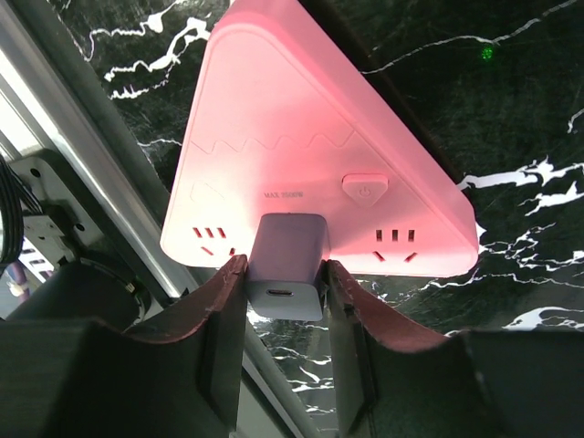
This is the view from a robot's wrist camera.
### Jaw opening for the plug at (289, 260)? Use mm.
27mm

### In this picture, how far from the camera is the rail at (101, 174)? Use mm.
215mm

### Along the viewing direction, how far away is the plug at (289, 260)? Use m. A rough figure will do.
0.13m

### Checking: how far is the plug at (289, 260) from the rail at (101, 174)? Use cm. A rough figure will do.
15cm

